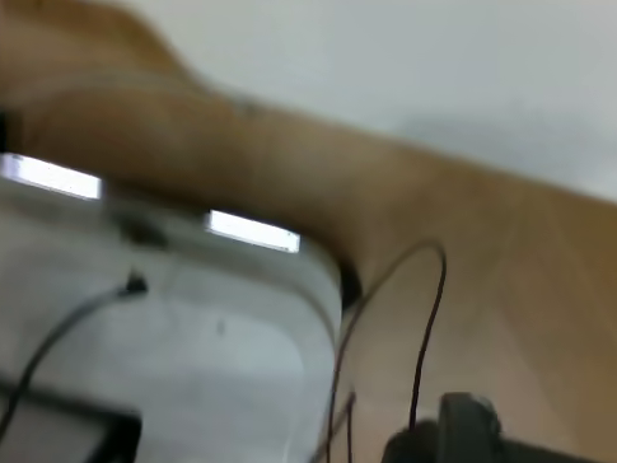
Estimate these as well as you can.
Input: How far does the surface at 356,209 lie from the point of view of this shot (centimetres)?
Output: Approx. 39.5 centimetres.
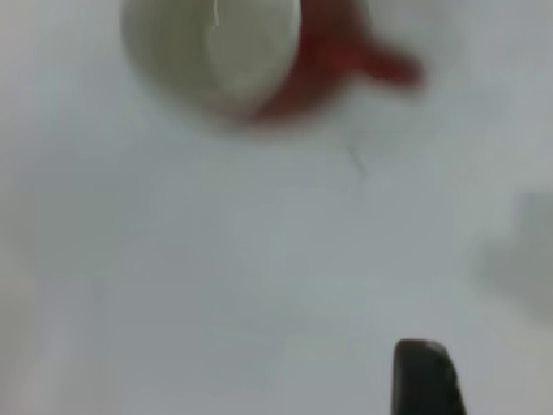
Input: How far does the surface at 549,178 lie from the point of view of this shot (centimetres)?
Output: Approx. 34.2 centimetres.
